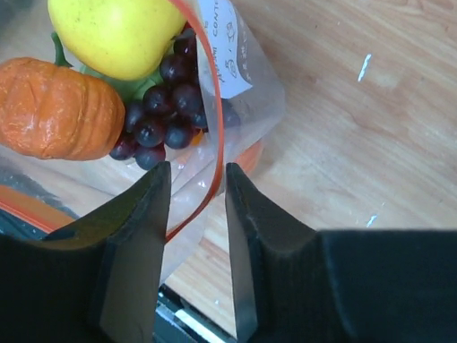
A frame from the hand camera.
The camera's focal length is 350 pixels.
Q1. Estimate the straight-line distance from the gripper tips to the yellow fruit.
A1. 8.3 cm.

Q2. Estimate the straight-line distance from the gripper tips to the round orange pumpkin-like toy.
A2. 8.8 cm.

